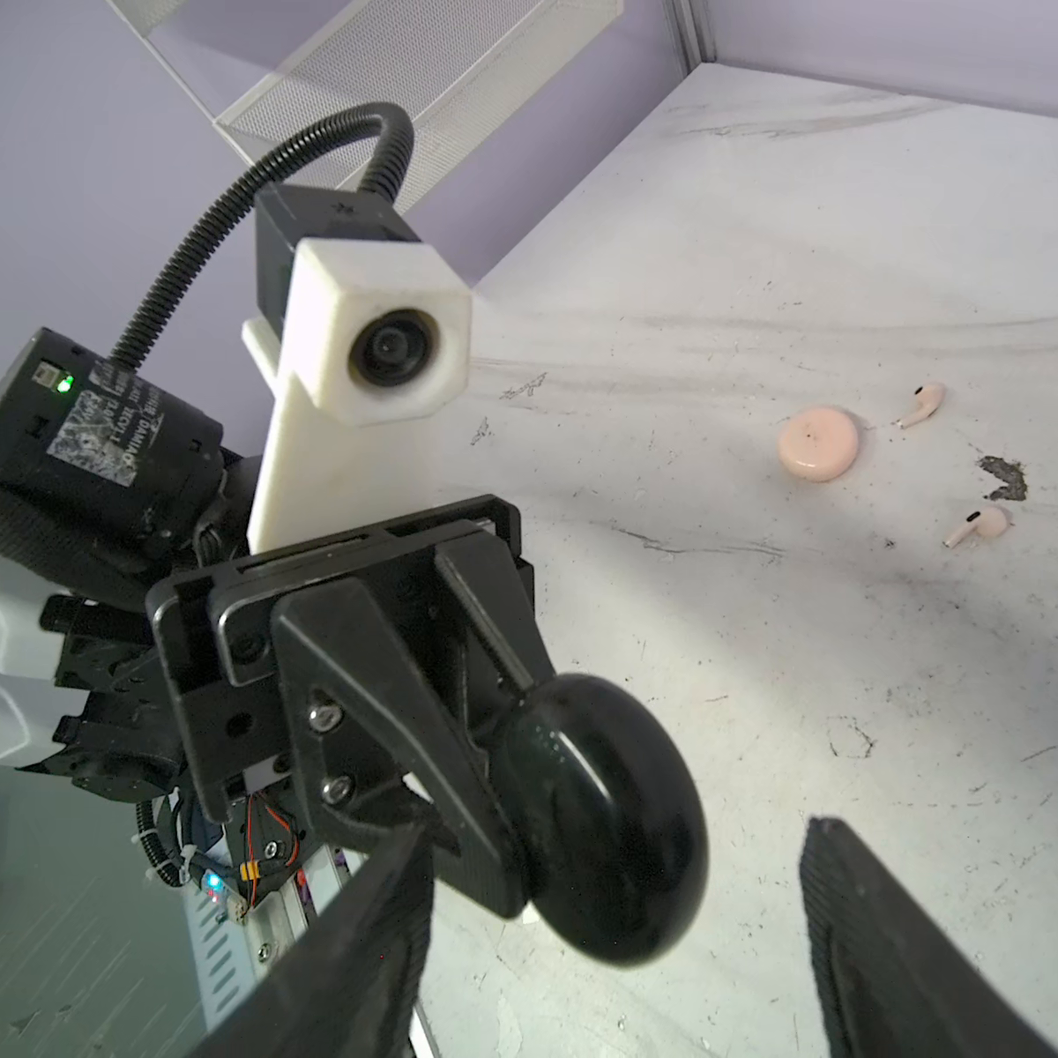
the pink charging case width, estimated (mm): 50
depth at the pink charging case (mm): 378
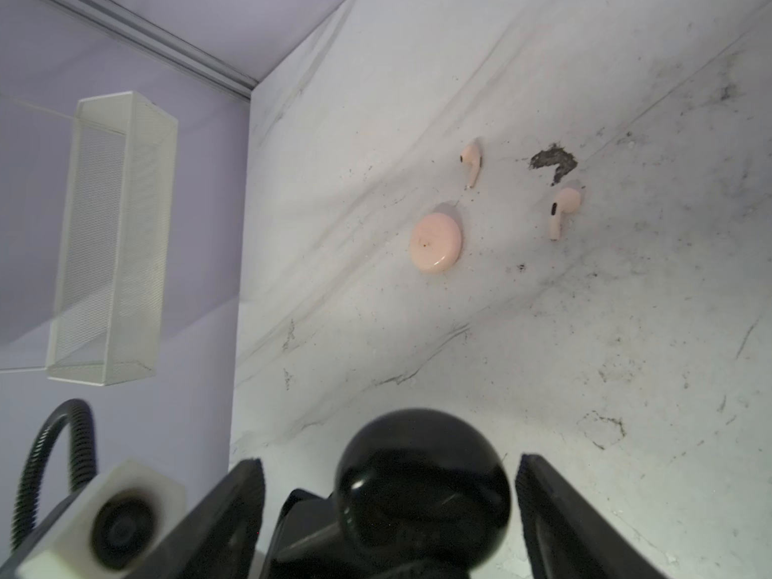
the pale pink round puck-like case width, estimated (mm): 46
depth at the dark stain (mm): 239
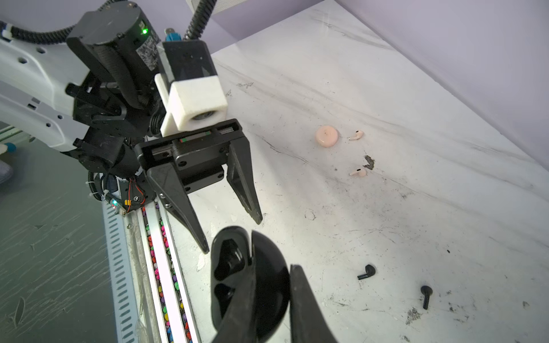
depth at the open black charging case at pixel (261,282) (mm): 86
